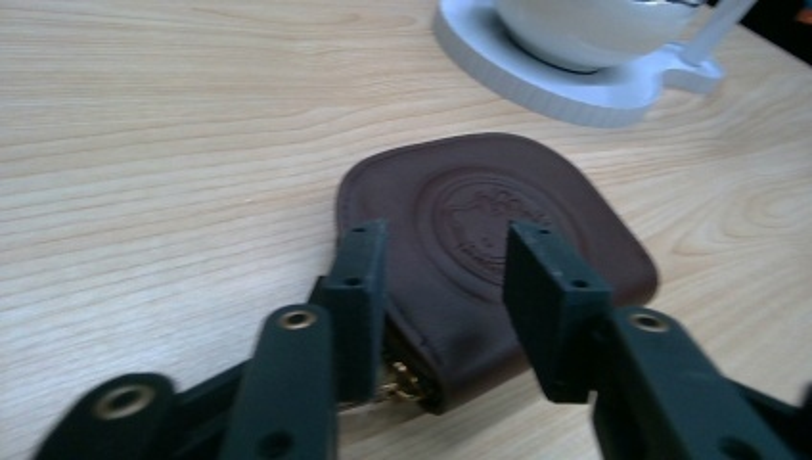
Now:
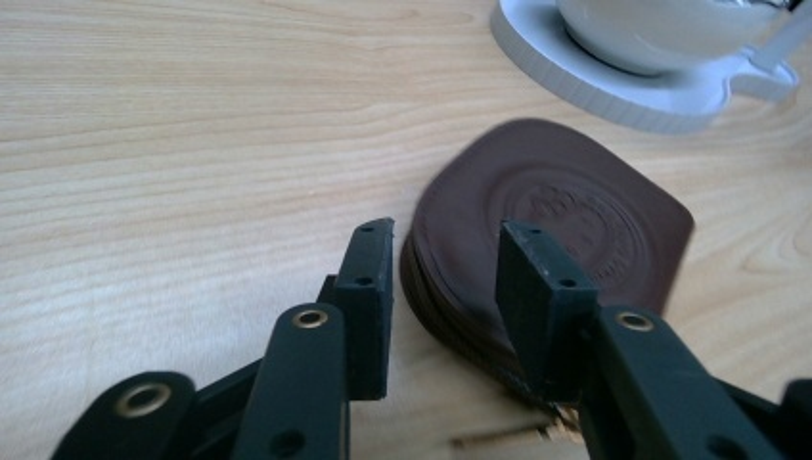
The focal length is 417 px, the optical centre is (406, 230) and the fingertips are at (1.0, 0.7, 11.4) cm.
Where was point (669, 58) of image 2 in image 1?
[602, 55]
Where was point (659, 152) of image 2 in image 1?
[596, 145]
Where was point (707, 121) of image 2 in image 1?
[641, 114]
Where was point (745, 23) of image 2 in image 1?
[666, 21]
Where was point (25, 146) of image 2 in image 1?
out of view
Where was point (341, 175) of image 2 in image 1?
[280, 181]
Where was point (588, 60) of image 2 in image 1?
[527, 59]
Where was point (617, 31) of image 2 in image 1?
[552, 31]
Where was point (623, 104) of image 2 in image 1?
[561, 100]
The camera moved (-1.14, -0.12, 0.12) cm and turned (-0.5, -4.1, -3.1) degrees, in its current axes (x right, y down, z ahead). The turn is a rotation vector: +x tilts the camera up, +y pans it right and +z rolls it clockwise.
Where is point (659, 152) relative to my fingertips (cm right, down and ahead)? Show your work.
Match in image 1: (596, 145)
Lens distortion: small
With the camera's turn undone = (596, 145) rotated by (0.5, 4.1, 3.1) degrees = (638, 150)
Parallax in x = 638 - 659 = -21 px
Pixels from centre = 638 - 406 = 232 px
Depth = (focal length * move right - pixels from centre * move ahead) / parallax = (417 * (-1.14) - 232 * 0.12) / (-21) = (-475.38 - 27.84) / (-21) = -503.22 / (-21) = 24.0 cm
Right of the camera = (x - centre x) * depth / focal length = (659 - 406) * 24.0 / 417 = 14.6 cm
Down from the camera = (y - centre y) * depth / focal length = (152 - 230) * 24.0 / 417 = -4.5 cm
Offset = (right, down, depth) - fingertips = (14.6, -4.5, 24.0) - (1.0, 0.7, 11.4) = (13.6, -5.2, 12.6) cm
Would closing now pinch that exact spot? no
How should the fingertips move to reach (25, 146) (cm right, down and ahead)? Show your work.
Match in image 1: out of view, so can't triangulate
Depth ~ 13.9 cm
Right of the camera = (x - centre x) * depth / focal length = (25 - 406) * 13.9 / 417 = -12.7 cm
Down from the camera = (y - centre y) * depth / focal length = (146 - 230) * 13.9 / 417 = -2.8 cm
Offset = (right, down, depth) - fingertips = (-12.7, -2.8, 13.9) - (1.0, 0.7, 11.4) = (-13.7, -3.5, 2.5) cm
Would closing now pinch that exact spot? no
